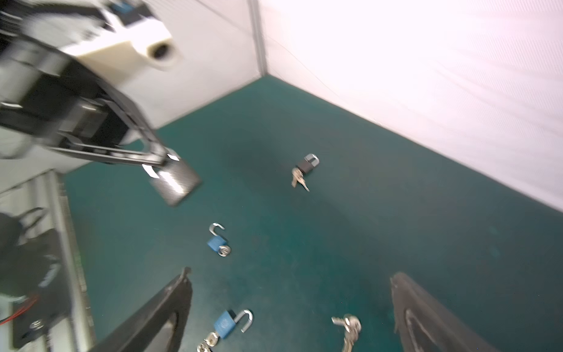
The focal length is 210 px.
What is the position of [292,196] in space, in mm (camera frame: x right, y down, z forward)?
(27, 41, 456)

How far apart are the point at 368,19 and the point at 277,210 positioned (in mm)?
468

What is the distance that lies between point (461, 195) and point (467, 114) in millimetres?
164

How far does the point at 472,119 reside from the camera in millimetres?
415

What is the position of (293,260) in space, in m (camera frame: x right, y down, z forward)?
(0.023, 0.139, 0.371)

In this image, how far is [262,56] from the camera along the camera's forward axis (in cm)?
81.1

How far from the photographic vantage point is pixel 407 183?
0.45 m

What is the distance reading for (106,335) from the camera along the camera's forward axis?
334 millimetres

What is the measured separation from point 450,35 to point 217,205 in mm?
567

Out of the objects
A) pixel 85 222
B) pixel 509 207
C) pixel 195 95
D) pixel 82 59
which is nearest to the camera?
pixel 82 59

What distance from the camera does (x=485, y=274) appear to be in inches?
12.69

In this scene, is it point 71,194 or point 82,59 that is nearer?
point 82,59

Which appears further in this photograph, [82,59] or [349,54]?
[349,54]

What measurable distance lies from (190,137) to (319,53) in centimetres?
46.0

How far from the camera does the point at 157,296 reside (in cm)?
7.9

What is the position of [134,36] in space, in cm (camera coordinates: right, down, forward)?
(-13.1, -11.7, 18.7)

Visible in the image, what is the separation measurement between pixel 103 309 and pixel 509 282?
648mm

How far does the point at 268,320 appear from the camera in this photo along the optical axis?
0.32 metres

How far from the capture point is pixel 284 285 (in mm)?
347

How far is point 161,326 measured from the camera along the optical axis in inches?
3.17

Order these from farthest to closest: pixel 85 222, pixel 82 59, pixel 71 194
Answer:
pixel 71 194 → pixel 85 222 → pixel 82 59

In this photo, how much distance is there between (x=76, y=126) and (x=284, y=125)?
1.616 feet

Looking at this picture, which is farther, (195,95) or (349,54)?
(195,95)
